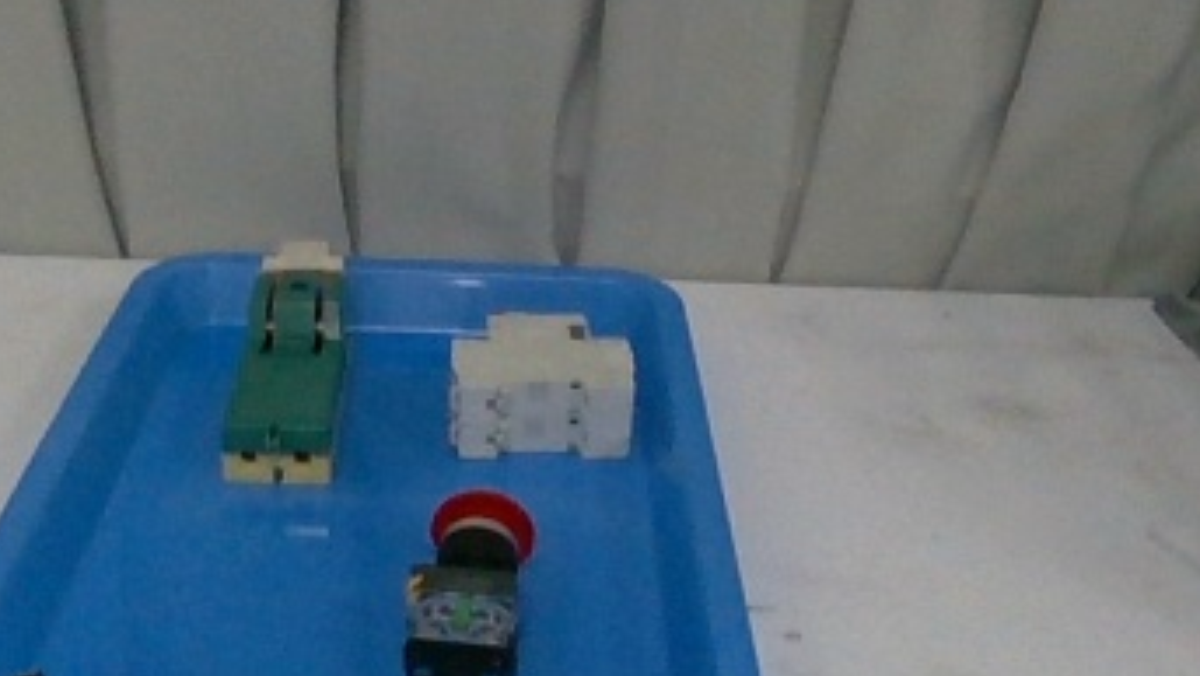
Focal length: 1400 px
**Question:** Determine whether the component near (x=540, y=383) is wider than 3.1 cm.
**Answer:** Yes.

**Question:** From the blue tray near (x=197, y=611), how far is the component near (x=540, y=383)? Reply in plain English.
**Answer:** Best guess: 16.8 cm.

